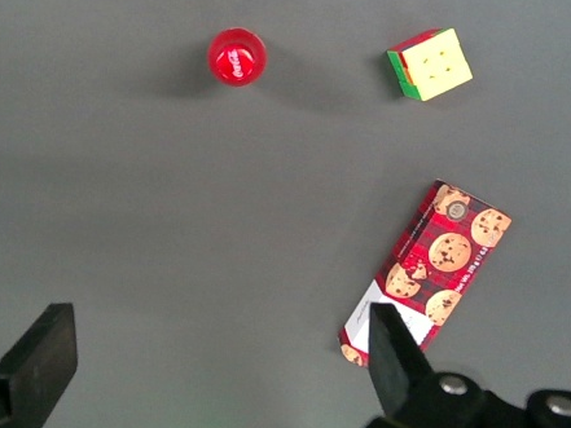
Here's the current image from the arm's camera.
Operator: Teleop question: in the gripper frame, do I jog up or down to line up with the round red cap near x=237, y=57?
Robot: Up.
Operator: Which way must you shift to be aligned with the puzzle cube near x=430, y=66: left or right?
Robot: Right.
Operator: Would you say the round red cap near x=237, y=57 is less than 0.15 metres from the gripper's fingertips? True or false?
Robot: False.
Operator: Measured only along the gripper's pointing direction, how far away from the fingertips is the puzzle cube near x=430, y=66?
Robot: 36.1 centimetres.
